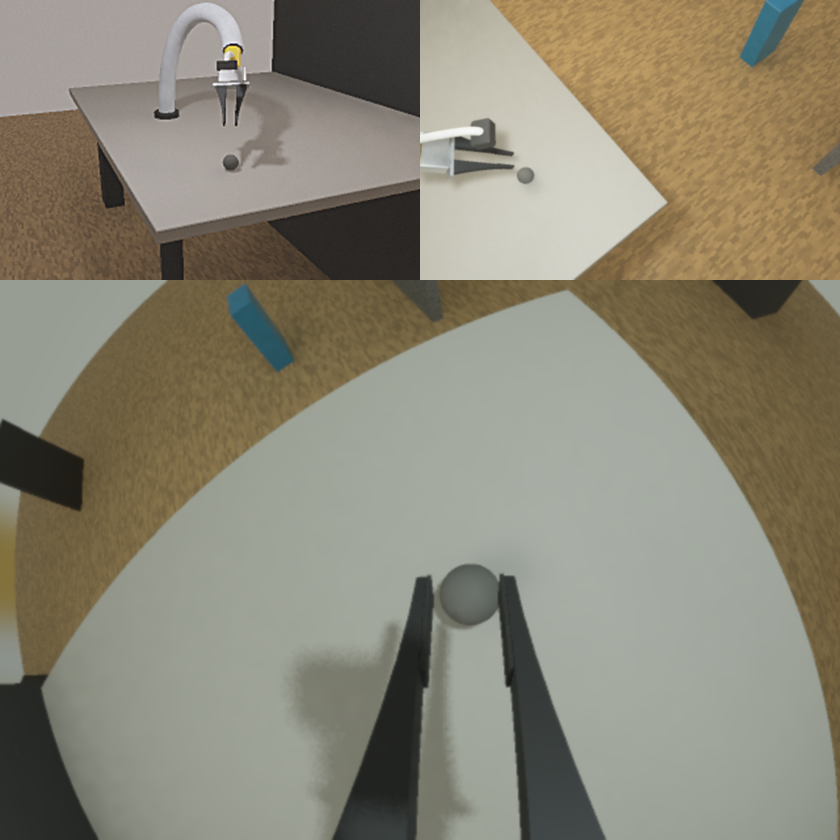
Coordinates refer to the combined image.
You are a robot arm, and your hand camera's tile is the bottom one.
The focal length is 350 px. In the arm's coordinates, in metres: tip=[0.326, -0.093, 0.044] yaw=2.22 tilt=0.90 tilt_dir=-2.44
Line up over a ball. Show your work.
Ball: at (470, 595)
Spot straight below the gripper: (473, 597)
Gap right in the picture ≈ -0.002 m
Gap up in the picture ≈ 0.001 m
Picture right, in the arm's axes = (cos(yaw), sin(yaw)) = (cos(2.22), sin(2.22)) = (-0.605, 0.797)
Picture up, in the arm's axes = (-sin(yaw), cos(yaw)) = (-0.797, -0.605)
Move = gap right · picture right + gap up · picture up = -0.002 · (-0.605, 0.797) + 0.001 · (-0.797, -0.605) = (0.000, -0.002) m
Target = tip + move = (0.326, -0.093) + (0.000, -0.002) = (0.326, -0.095) m
Length of the move = √(0.000² + (-0.002)²) = 0.002 m
Lined up already (within 0.02 m)? 0.002 < 0.02, so yes
